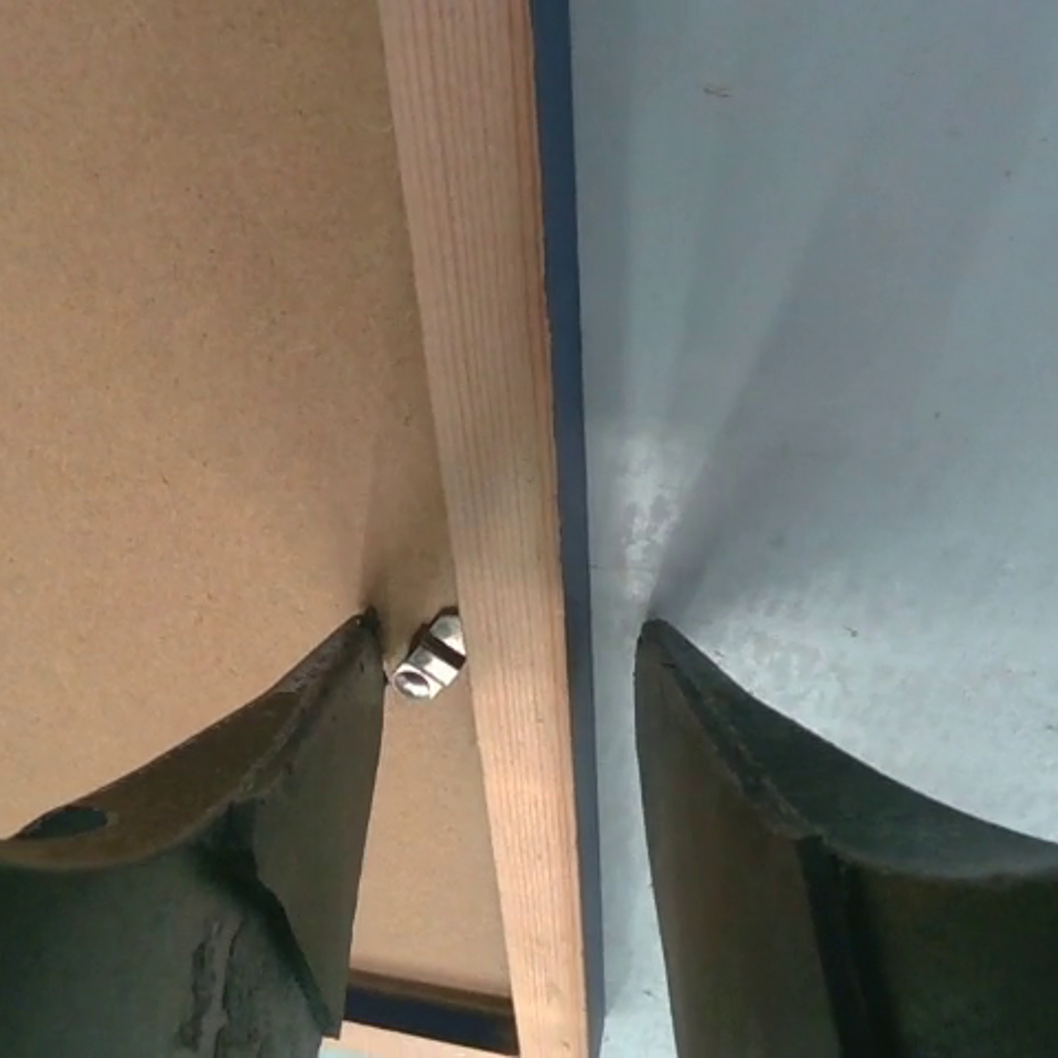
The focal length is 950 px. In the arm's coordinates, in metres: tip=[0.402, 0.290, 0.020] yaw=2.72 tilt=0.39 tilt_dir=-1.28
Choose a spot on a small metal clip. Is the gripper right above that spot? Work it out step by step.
Small metal clip: pixel (426, 653)
Going straight down, the gripper lands at: (507, 637)
Error right in the image ≈ -0.015 m
Error up in the image ≈ -0.008 m
Image right, in the arm's axes = (cos(yaw), sin(yaw)) = (cos(2.72), sin(2.72)) = (-0.912, 0.409)
Image up, in the arm's axes = (-sin(yaw), cos(yaw)) = (-0.409, -0.912)
Move = error right × image right + error up × image up = -0.015 × (-0.912, 0.409) + (-0.008) × (-0.409, -0.912) = (0.017, 0.001) m
Goal = tip + move = (0.402, 0.290) + (0.017, 0.001) = (0.419, 0.291) m
Distance to move = √(0.017² + 0.001²) = 0.017 m
Lined up (within 0.02 m)? 0.017 < 0.02, so yes
